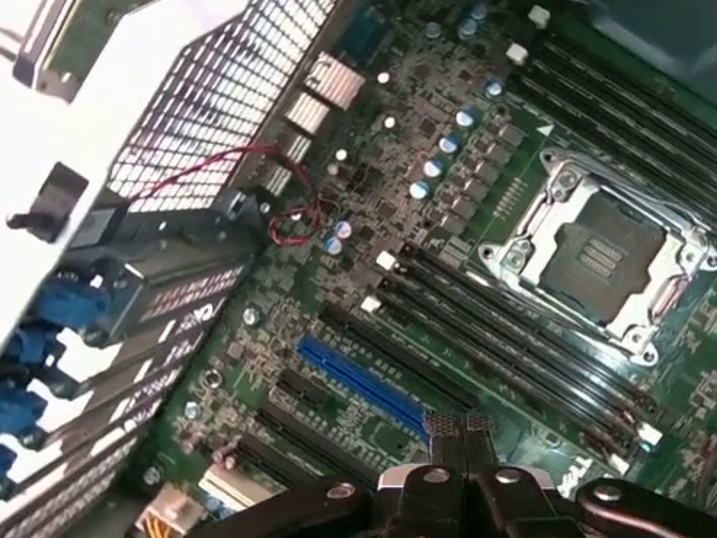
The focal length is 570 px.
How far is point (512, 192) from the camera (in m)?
0.29
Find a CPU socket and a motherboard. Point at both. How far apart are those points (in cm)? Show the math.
CPU socket: pixel (602, 256), depth ≈ 28.2 cm
Motherboard: pixel (565, 253), depth ≈ 28.2 cm
Offset across the image ≈ 1.9 cm
Depth offset = 28.2 − 28.2 = 0.0 cm
Straight-line distance = √(offset across the image² + depth offset²) = √(1.9² + 0.0²) = 1.9 cm
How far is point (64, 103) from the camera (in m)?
0.27
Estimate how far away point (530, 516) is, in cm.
9.2
